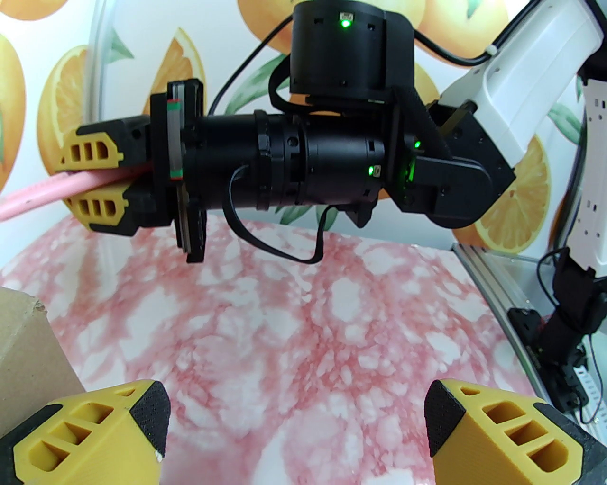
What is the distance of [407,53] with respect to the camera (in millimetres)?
143

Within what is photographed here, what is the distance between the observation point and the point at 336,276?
1.359 feet

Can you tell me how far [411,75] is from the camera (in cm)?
14.9

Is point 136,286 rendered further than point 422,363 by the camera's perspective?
Yes

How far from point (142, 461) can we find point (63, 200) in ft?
0.520

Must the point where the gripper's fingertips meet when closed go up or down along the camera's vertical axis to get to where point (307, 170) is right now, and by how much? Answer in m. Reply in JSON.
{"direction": "up", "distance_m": 0.084}

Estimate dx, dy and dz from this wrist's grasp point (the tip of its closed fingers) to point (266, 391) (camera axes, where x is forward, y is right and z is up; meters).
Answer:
(0.153, -0.018, -0.077)

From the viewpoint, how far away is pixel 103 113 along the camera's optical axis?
1.621 feet

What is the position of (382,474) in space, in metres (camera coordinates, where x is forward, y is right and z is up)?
(0.181, 0.065, -0.171)

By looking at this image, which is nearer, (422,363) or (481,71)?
(481,71)

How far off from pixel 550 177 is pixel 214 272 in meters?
0.668

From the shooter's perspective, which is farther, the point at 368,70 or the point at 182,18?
the point at 182,18

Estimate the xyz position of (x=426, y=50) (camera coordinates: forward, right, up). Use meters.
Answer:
(0.418, 0.217, 0.319)

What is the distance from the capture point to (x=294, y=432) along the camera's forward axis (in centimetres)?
21.3

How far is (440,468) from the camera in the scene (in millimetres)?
71

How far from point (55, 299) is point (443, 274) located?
1.757 ft

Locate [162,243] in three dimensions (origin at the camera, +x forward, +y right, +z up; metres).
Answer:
(0.427, -0.188, 0.001)

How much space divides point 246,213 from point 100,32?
470 millimetres

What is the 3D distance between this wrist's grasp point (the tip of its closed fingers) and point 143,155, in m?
0.126

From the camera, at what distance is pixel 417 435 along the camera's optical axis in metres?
0.213

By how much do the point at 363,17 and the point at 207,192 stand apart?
12.6 centimetres

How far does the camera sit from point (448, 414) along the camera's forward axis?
7.4cm

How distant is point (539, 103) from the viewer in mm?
140

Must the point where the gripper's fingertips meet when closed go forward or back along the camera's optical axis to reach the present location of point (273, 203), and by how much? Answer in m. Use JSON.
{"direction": "forward", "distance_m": 0.085}

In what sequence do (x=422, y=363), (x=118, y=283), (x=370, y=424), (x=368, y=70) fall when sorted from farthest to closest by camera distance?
(x=118, y=283) → (x=422, y=363) → (x=370, y=424) → (x=368, y=70)

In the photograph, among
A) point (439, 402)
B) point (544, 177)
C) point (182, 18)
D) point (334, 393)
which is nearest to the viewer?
point (439, 402)

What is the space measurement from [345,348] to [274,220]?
1.057 feet
